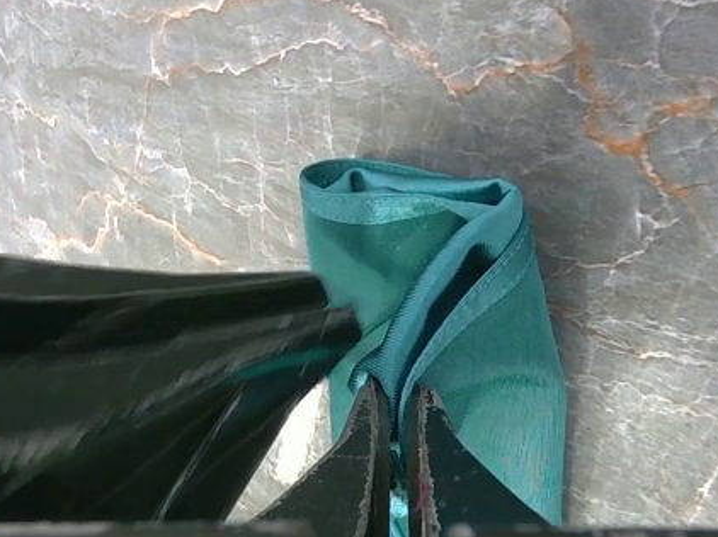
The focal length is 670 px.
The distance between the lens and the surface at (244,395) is 146 mm.
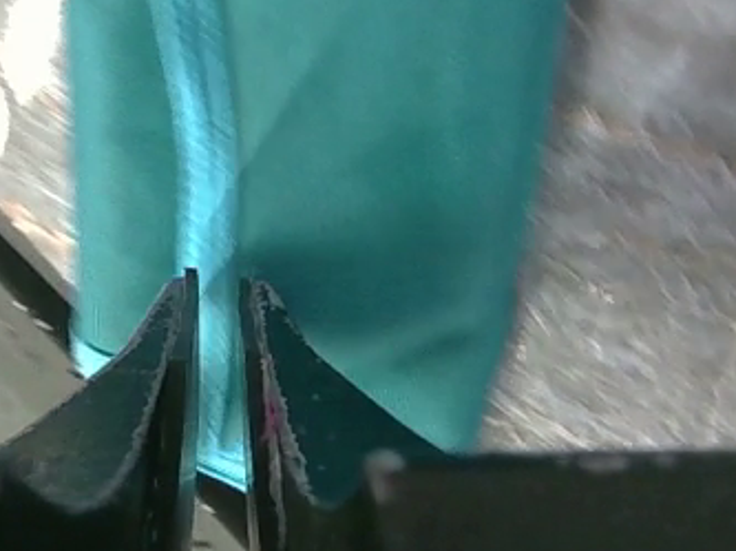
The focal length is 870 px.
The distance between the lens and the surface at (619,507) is 36 mm.
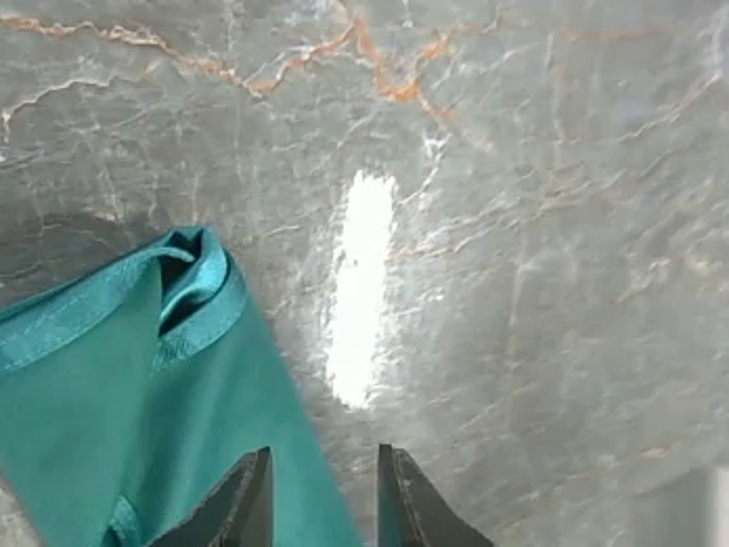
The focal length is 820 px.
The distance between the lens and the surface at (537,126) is 291 mm.
